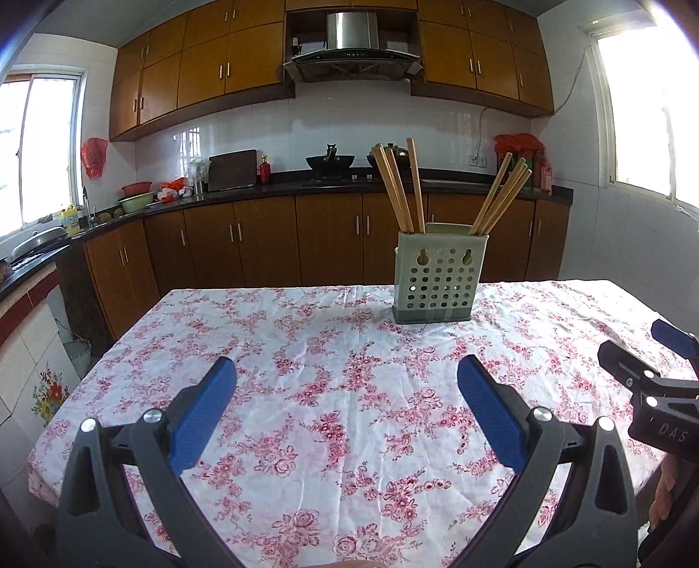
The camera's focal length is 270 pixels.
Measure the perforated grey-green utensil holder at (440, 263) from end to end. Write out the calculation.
Real span ≈ 15.1 cm
Endpoints: (437, 322), (443, 223)
Span in pixels = √((443 − 437)² + (322 − 223)²) = 99 px
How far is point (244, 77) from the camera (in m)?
1.24
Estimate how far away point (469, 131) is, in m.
1.70
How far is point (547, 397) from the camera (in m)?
0.23
